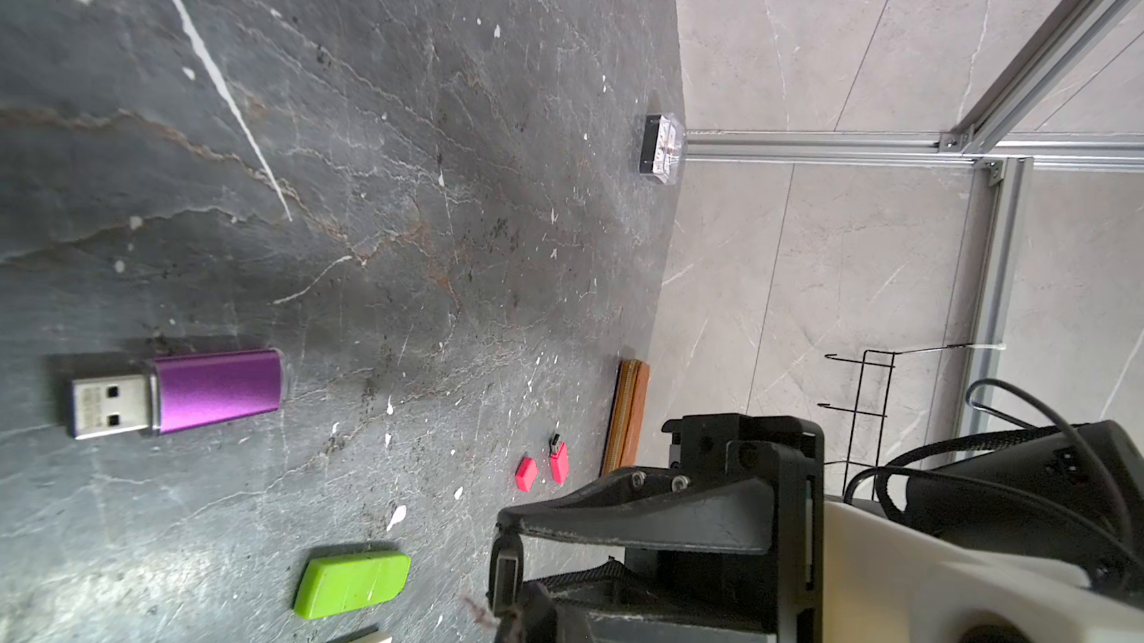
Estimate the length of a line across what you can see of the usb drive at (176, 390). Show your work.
Physical span ≈ 1.7 cm
Edges: (174, 356), (180, 430)
Apparent span = √((180 − 174)² + (430 − 356)²) = 74 px
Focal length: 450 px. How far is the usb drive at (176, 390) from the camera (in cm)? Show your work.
Distance = focal length × physical span / apparent span = 450 × 1.7 / 74 = 10.3 cm
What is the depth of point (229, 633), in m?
0.140
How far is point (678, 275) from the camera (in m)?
0.856
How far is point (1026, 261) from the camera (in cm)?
66.2
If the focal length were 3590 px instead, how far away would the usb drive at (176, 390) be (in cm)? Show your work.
Distance = focal length × physical span / apparent span = 3590 × 1.7 / 74 = 82.5 cm
